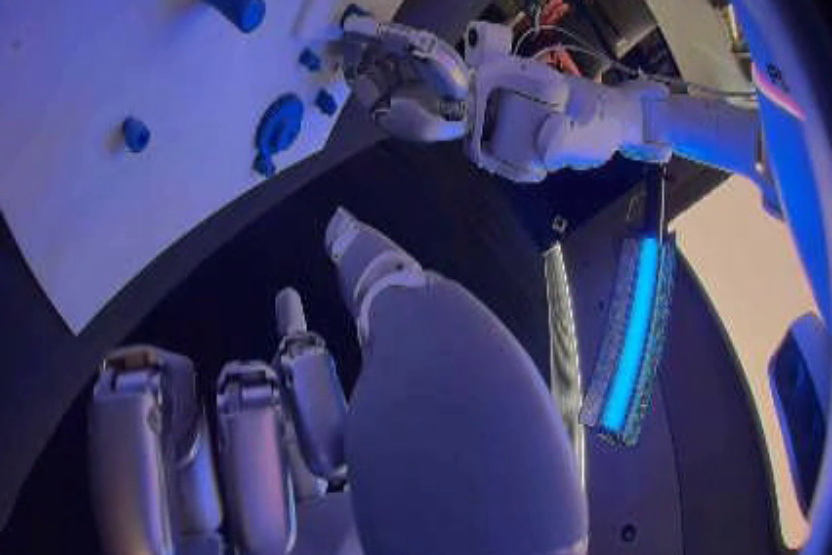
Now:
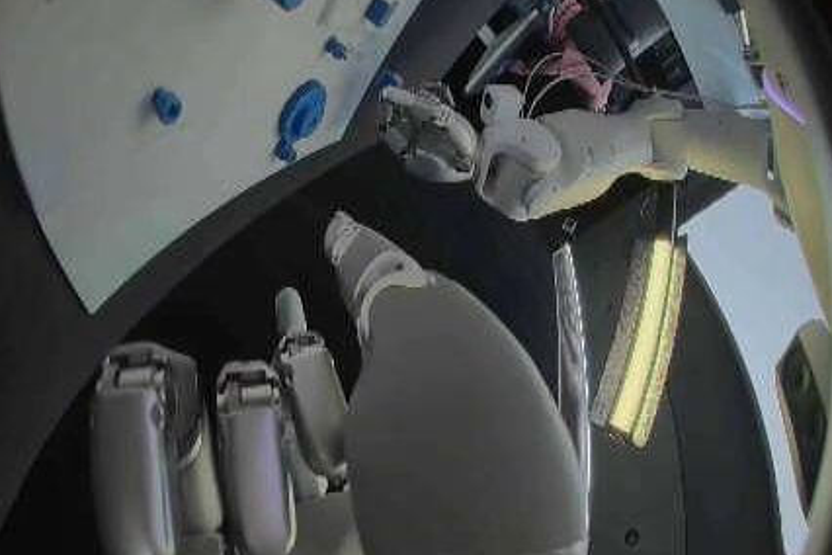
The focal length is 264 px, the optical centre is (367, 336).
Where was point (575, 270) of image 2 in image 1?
[565, 269]
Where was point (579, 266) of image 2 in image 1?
[568, 265]
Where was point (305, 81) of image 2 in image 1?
[281, 94]
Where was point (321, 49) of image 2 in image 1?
[295, 62]
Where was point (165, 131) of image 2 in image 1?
[135, 159]
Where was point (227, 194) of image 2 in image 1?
[206, 211]
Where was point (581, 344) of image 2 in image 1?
[573, 344]
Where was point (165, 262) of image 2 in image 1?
[146, 281]
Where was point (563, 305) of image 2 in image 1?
[554, 306]
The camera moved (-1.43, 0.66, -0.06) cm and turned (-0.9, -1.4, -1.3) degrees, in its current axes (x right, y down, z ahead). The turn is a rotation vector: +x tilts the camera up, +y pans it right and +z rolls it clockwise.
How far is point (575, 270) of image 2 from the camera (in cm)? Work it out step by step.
Match in image 1: (565, 269)
Lens distortion: too large to triangulate
Estimated depth ≈ 207.0 cm
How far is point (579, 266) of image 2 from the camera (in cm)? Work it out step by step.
Match in image 1: (568, 265)
Lens distortion: too large to triangulate
Estimated depth ≈ 205.1 cm
